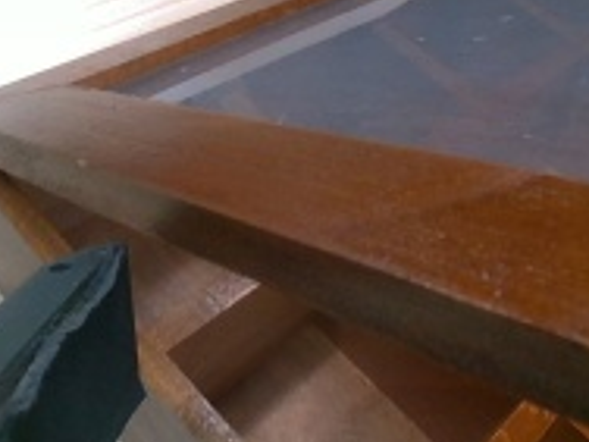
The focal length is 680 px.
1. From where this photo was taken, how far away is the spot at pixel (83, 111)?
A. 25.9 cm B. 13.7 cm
B
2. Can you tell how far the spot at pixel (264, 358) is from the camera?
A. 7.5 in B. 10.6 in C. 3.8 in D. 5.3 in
A
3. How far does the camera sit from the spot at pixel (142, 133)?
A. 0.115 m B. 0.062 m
A
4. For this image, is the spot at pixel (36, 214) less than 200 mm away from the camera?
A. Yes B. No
A
